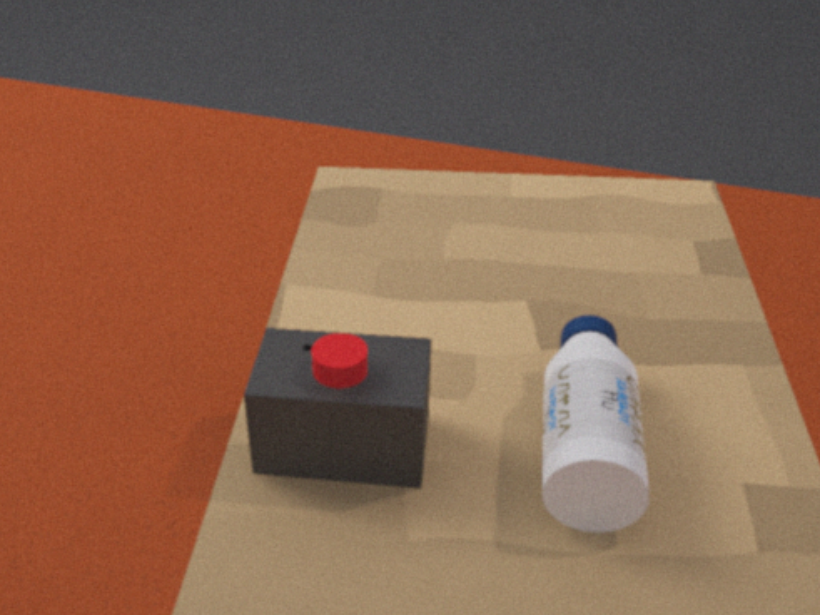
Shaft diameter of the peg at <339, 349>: 27 mm
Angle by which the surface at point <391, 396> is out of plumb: 89 deg
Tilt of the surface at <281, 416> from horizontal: 90 deg
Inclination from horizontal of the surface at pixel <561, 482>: 90 deg
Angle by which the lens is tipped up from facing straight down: 54 deg
